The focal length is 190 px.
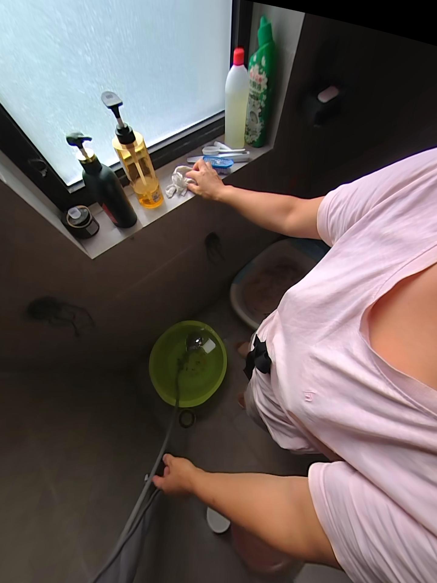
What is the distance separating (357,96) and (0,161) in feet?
2.85

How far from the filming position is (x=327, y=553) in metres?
0.21

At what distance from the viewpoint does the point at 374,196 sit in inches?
9.21

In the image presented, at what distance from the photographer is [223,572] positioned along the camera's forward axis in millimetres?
667

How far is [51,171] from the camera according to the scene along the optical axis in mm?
430

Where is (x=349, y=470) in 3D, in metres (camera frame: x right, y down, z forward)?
(0.143, 0.195, 0.212)

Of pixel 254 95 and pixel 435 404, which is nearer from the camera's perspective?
pixel 435 404

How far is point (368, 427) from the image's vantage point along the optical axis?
174 millimetres

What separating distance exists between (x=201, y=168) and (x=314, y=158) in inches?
16.67

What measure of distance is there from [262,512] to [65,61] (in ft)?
2.58

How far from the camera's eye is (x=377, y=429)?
0.17 metres

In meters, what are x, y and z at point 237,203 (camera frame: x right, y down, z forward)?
(0.046, -0.215, 0.474)

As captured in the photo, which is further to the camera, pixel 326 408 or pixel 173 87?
pixel 173 87

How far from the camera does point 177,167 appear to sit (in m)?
0.55

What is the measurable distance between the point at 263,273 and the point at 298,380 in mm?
1261

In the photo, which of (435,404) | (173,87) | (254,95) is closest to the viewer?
(435,404)

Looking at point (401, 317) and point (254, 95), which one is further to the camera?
point (254, 95)

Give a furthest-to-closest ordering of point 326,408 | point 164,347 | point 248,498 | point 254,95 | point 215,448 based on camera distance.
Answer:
point 164,347, point 215,448, point 254,95, point 248,498, point 326,408

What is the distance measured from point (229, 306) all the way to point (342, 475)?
1.09m

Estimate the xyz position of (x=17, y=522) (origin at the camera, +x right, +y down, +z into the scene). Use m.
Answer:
(-0.387, 0.443, 0.373)

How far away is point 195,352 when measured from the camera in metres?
1.28

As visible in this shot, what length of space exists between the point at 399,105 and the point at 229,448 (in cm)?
153.0

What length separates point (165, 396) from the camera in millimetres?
1045
